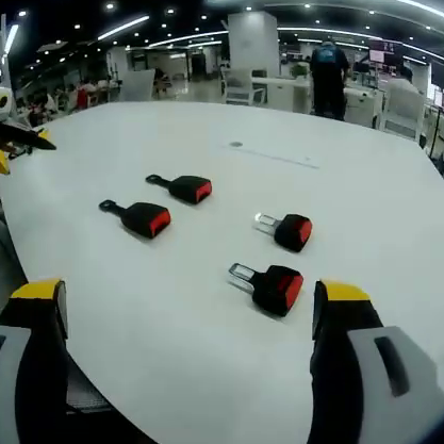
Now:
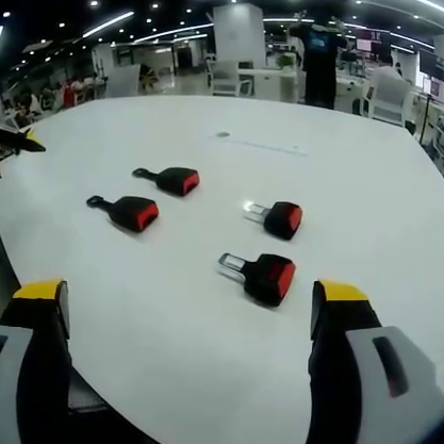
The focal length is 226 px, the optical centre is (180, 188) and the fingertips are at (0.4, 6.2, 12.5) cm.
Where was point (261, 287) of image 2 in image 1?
[269, 298]
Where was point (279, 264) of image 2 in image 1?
[287, 276]
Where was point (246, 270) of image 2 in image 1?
[255, 281]
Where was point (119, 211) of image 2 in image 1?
[132, 216]
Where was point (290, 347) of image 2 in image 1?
[293, 355]
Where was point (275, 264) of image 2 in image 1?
[283, 276]
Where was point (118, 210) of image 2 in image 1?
[131, 215]
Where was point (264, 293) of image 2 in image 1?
[272, 303]
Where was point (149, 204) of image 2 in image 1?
[162, 211]
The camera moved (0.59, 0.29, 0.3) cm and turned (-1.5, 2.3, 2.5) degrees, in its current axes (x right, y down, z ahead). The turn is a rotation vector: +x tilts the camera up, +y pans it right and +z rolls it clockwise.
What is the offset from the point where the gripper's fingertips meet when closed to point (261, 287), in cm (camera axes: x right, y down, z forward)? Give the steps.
In image 1: (269, 298)
Lens distortion: too large to triangulate
Depth ≈ 20.5 cm
Right of the camera ≈ 8.3 cm
Down from the camera ≈ 10.2 cm
Offset = (right, down, depth) − fingertips = (8.3, 10.2, 20.5) − (0.4, 6.2, 12.5) = (7.9, 4.0, 8.0) cm
Between the fingers? no
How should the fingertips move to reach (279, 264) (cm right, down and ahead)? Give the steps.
In image 1: (287, 276)
Lens distortion: too large to triangulate
Depth ≈ 21.7 cm
Right of the camera ≈ 10.6 cm
Down from the camera ≈ 8.2 cm
Offset = (right, down, depth) − fingertips = (10.6, 8.2, 21.7) − (0.4, 6.2, 12.5) = (10.2, 2.0, 9.2) cm
Between the fingers? no
